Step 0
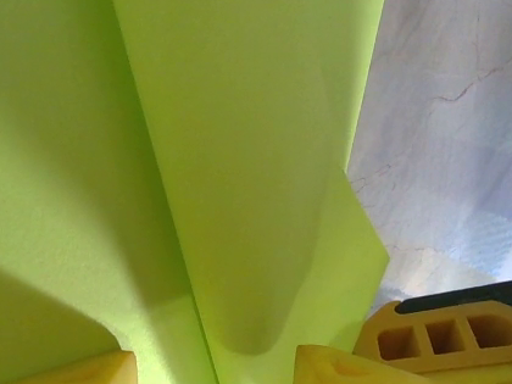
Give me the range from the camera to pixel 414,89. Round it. 14 centimeters
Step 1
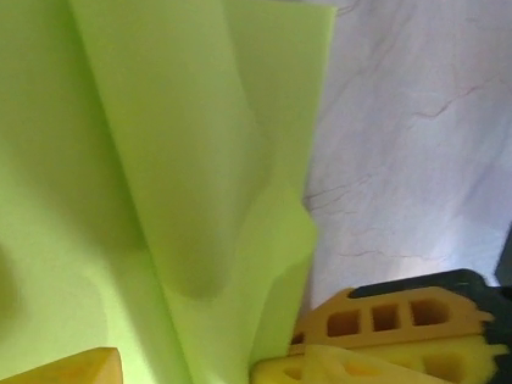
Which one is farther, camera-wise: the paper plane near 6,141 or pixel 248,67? pixel 248,67
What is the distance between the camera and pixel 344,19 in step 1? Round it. 12 centimeters
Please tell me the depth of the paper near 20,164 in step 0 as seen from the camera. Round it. 6 centimeters
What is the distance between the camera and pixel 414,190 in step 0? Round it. 17 centimeters
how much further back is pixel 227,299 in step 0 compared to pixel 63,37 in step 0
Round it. 4 centimeters
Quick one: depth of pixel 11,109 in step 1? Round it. 7 centimeters
